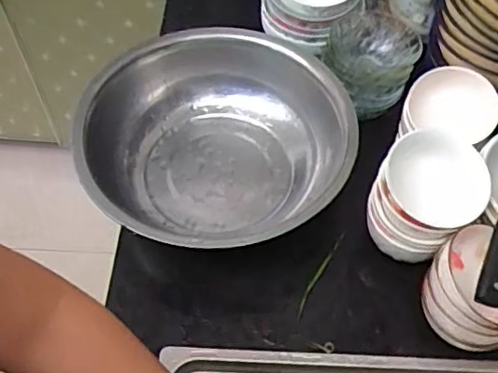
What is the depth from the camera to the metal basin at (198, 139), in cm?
75.6
